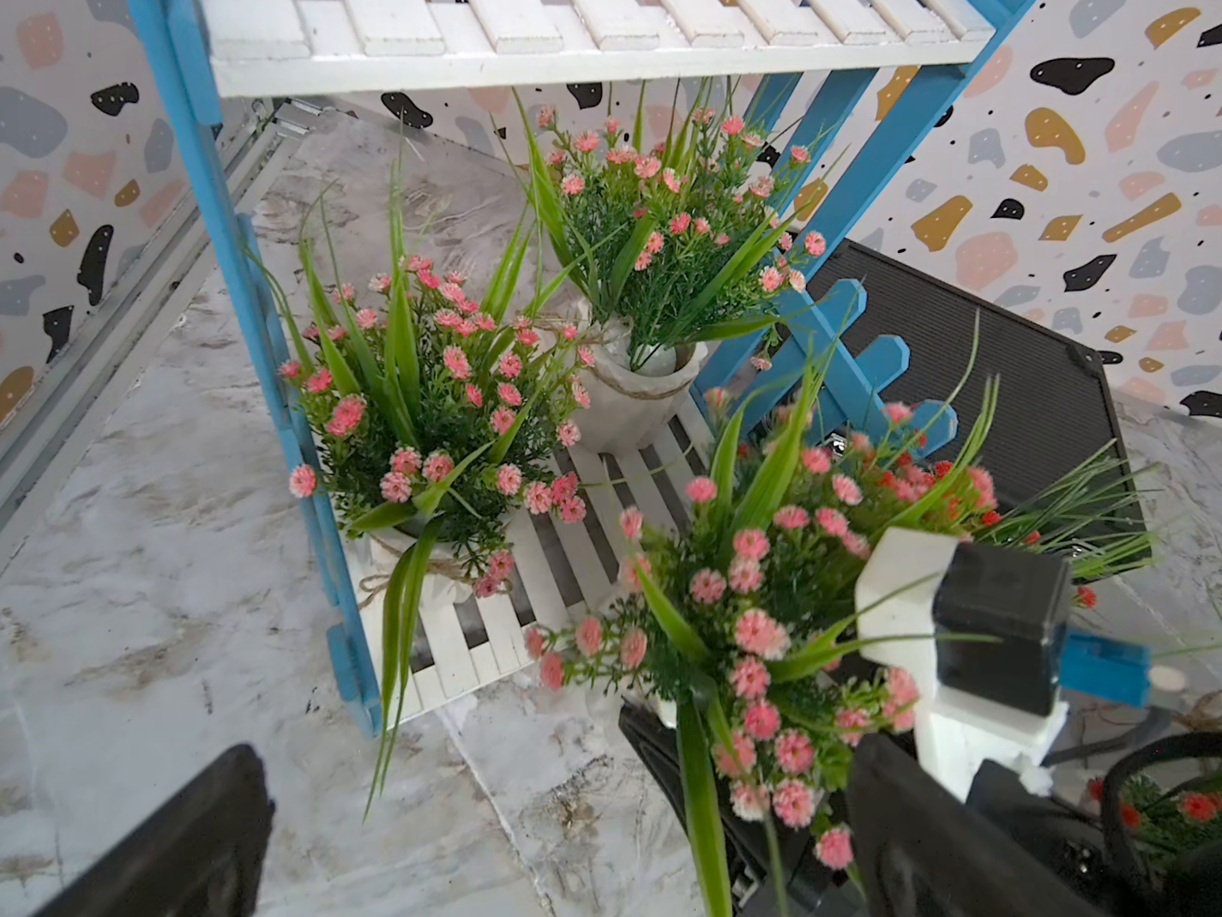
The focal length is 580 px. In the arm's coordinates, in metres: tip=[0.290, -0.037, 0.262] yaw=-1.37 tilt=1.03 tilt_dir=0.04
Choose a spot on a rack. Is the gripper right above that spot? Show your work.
Rack: at (890, 8)
Where the gripper would land: (439, 794)
Offset right in the picture: about 0.111 m
Offset up in the picture: about 0.217 m
Picture right, in the arm's axes = (cos(yaw), sin(yaw)) = (cos(-1.37), sin(-1.37)) = (0.199, -0.980)
Picture up, in the arm's axes = (-sin(yaw), cos(yaw)) = (0.980, 0.199)
Move = offset right * picture right + offset up * picture up = 0.111 * (0.199, -0.980) + 0.217 * (0.980, 0.199) = (0.235, -0.066) m
New position = tip + move = (0.290, -0.037) + (0.235, -0.066) = (0.525, -0.103) m
Length of the move = sqrt(0.235^2 + (-0.066)^2) = 0.244 m
Lined up (within 0.02 m)? 0.244 >= 0.02, so no
